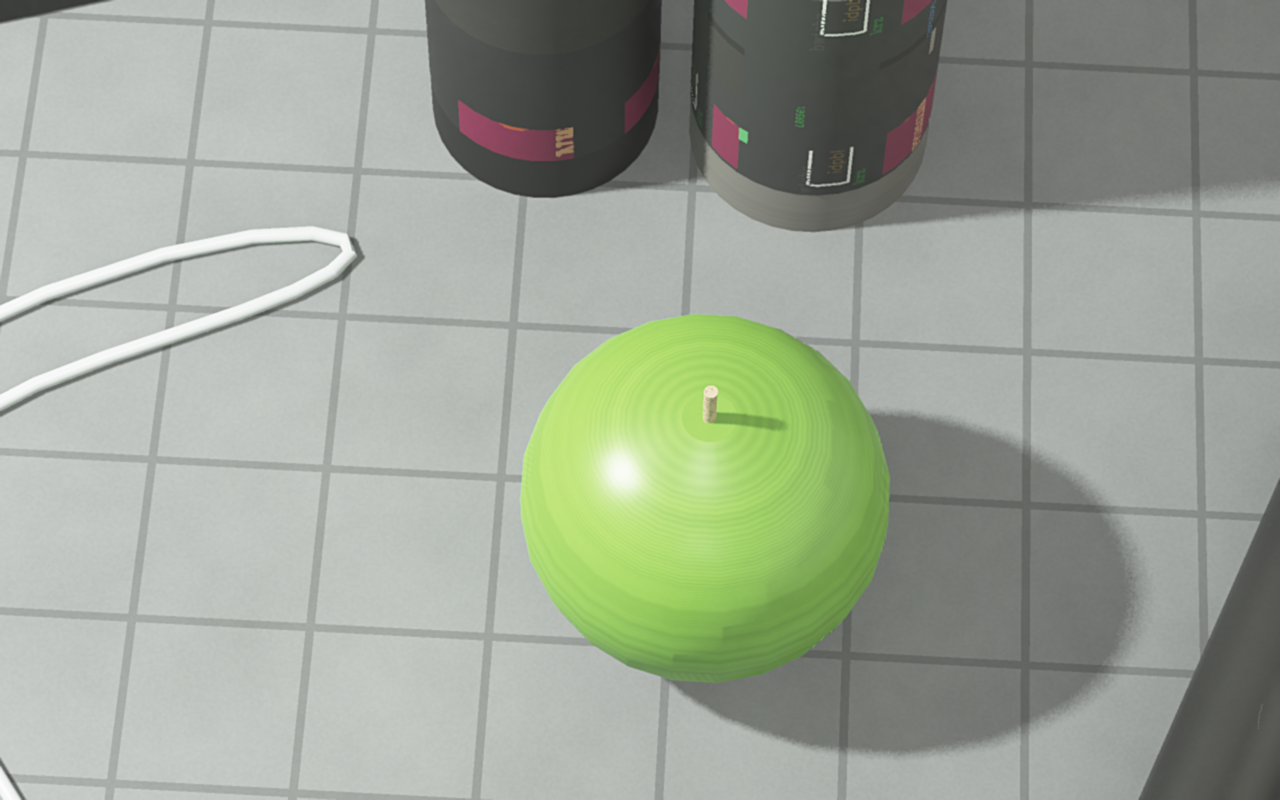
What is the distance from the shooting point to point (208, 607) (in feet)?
2.513

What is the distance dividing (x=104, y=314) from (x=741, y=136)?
5.42 inches

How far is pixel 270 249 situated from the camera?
0.805 metres

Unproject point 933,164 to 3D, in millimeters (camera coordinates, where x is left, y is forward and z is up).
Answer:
(-63, 817, 50)

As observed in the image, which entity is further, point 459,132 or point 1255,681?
point 459,132

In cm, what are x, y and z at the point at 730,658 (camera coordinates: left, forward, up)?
(-1.7, 72.3, -4.9)

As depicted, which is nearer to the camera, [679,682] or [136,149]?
[679,682]

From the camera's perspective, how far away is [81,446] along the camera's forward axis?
78.3 centimetres

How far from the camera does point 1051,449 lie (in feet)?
2.575

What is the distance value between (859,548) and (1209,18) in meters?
0.179

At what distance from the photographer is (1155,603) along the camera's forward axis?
2.522ft

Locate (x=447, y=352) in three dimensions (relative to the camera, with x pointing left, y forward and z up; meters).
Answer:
(0.040, 0.794, 0.010)

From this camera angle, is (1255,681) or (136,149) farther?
(136,149)

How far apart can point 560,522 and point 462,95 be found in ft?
0.366

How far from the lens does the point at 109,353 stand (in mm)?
790

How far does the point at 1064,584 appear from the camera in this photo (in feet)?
2.528

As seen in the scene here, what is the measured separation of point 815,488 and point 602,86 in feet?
0.367

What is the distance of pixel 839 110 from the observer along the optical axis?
0.767 m

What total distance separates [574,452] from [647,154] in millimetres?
117

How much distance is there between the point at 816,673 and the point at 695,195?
0.371ft

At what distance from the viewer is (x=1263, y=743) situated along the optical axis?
72.8 cm
